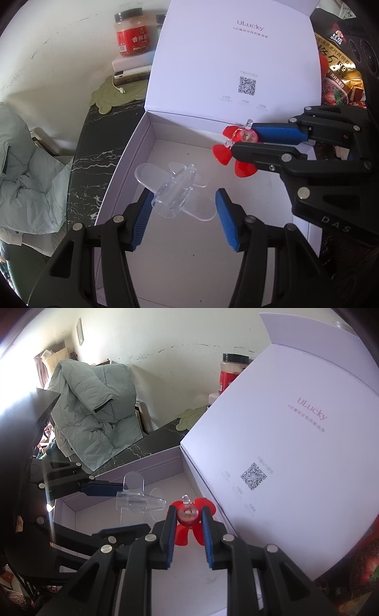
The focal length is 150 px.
Measured from the camera, is pixel (x=237, y=207) farther than the green mat seen at (x=116, y=97)? Yes or no?
No.
camera to pixel (x=144, y=173) distance pls
[mm] No need to be exact. Just the number.
120
how far away is the white box seen at (x=123, y=161) from the camera in this shot
[mm] No need to be exact. Just the number.
134
How far away does pixel (x=110, y=177) sit from the point where this was shot? [mm] No need to be exact. Just the number.
183
Estimate how far from the lens the white power bank seen at (x=132, y=71) is. [mm] No need to be exact. Just the number.
273
Of pixel (x=248, y=194) and the red-labelled jar seen at (x=131, y=35), is the latter farther from the camera? Yes or no?
Yes.
What depth would a depth sensor at the camera report for pixel (x=289, y=152)? [mm] No need to be exact. Just the number.
76
How much farther into the scene does pixel (x=302, y=99) lie than pixel (x=271, y=235)? [mm] No need to be exact. Just the number.
63
